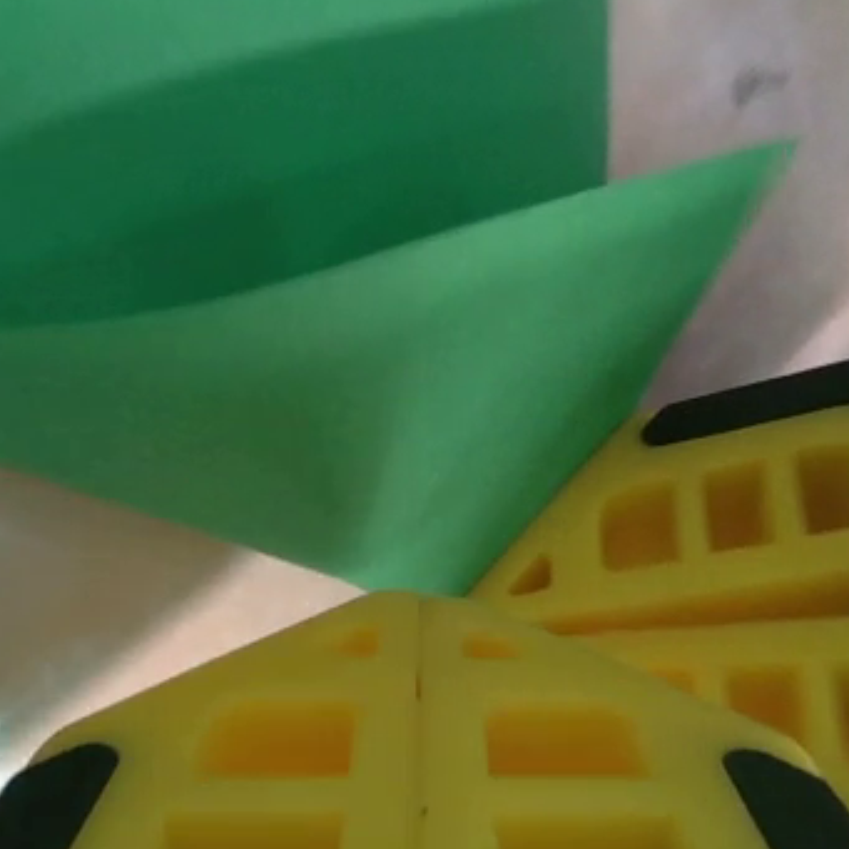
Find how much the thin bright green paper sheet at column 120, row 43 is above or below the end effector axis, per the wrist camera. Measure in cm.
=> 5.5 centimetres up
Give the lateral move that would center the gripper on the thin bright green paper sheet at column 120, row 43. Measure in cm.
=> 2.5 centimetres to the left
